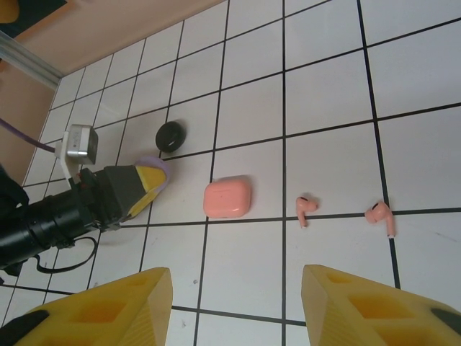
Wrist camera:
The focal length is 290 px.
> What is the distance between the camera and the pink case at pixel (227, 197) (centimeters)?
It's 32.8 centimeters away.
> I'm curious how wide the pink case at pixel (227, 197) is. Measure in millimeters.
The pink case at pixel (227, 197): about 59 millimeters.
